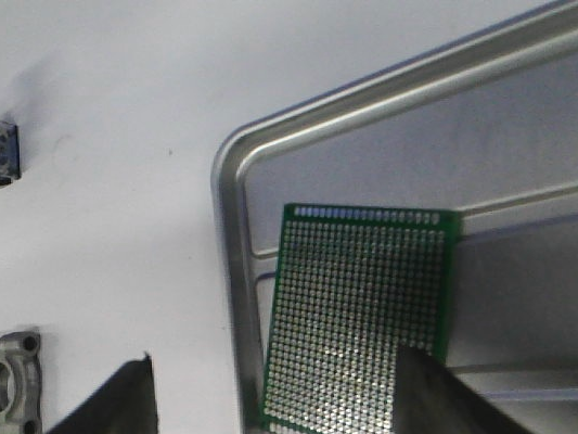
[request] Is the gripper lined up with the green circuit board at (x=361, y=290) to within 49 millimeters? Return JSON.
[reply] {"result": true}
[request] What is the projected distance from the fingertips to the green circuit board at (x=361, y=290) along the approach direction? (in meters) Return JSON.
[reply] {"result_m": 0.055}
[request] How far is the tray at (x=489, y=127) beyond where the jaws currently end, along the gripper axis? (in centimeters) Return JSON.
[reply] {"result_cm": 5.7}
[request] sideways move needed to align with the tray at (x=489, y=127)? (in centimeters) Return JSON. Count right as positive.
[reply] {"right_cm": 6.0}
